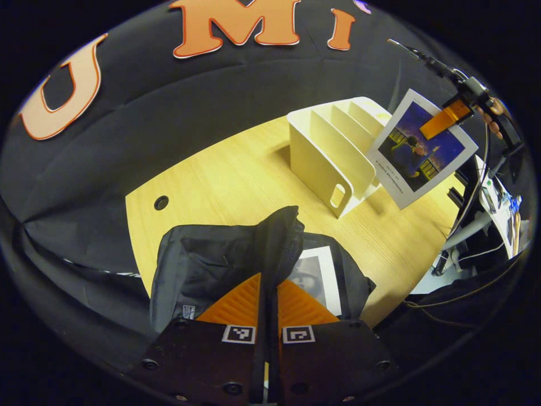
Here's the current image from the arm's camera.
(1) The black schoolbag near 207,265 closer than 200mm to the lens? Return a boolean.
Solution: False
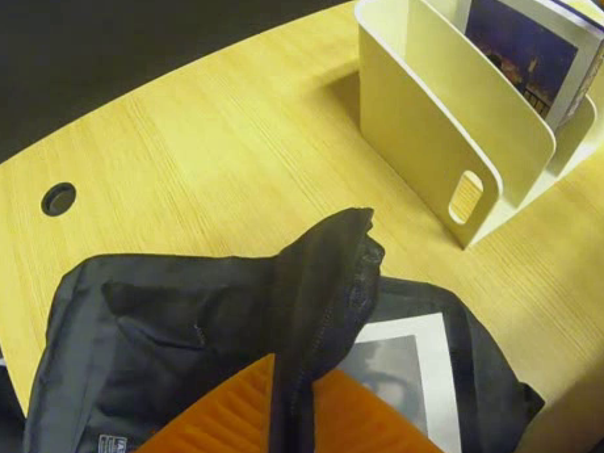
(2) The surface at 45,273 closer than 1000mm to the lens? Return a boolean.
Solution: True
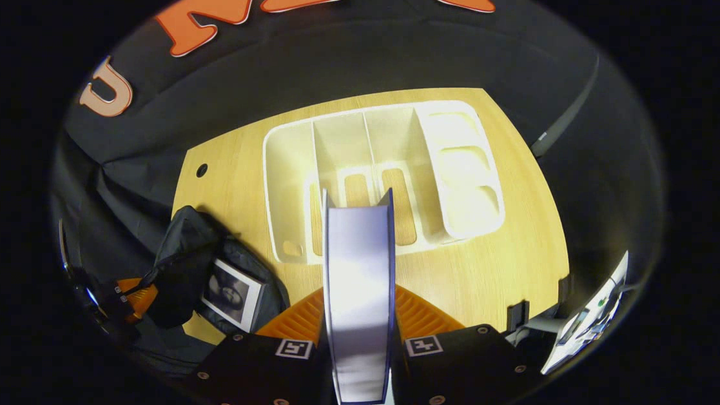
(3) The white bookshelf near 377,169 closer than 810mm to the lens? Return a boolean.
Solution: True
